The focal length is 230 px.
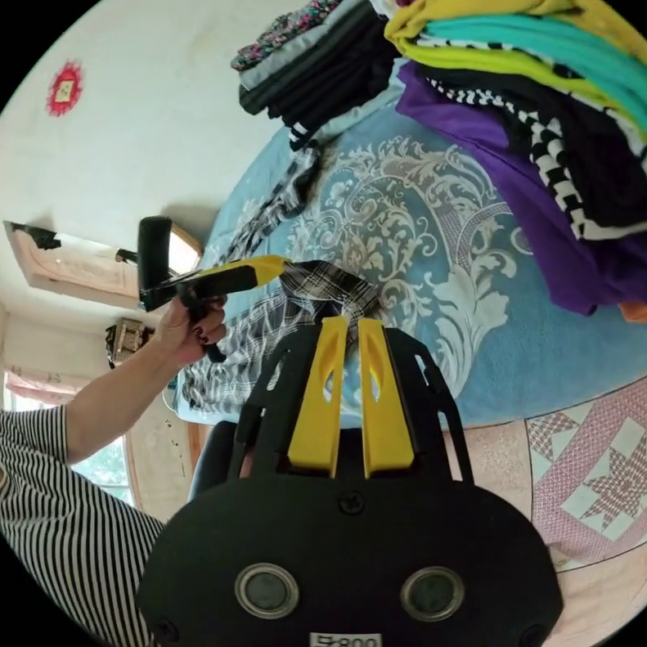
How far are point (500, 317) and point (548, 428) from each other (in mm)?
562

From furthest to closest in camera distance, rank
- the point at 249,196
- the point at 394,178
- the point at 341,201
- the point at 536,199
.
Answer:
1. the point at 249,196
2. the point at 341,201
3. the point at 394,178
4. the point at 536,199

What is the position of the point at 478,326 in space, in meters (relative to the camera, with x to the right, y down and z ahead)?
(0.117, 0.002, 0.150)

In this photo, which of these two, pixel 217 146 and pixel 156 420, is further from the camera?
pixel 156 420

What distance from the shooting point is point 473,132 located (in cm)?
13.1

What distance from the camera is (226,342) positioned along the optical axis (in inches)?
21.88

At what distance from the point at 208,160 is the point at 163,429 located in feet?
10.310

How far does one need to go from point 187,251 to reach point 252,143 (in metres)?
0.653

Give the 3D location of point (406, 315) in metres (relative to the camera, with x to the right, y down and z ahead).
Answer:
(0.076, -0.008, 0.203)

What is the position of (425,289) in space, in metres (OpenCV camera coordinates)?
(0.091, -0.030, 0.190)

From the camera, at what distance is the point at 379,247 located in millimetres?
244

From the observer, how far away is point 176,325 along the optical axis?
0.239 m

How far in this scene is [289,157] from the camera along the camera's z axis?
1.734 ft

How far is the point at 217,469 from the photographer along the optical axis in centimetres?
44.2

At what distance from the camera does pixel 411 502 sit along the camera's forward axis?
0.136ft

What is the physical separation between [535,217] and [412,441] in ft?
0.508

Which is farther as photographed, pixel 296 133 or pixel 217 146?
pixel 217 146

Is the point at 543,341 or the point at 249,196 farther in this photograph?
the point at 249,196

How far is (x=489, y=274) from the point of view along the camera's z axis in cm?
14.7

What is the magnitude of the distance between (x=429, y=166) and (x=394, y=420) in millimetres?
270

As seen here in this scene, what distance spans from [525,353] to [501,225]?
0.107 m

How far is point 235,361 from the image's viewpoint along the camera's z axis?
18.77 inches

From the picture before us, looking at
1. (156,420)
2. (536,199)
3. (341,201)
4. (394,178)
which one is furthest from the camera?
(156,420)
